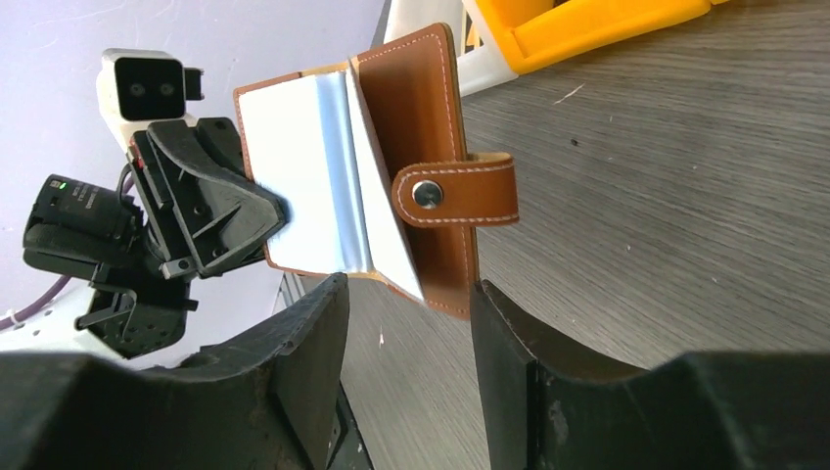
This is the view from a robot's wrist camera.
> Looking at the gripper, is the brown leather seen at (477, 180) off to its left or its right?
right
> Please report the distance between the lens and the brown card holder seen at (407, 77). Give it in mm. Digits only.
150
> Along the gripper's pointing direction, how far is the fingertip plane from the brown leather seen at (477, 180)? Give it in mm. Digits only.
13
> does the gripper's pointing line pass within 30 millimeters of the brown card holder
no
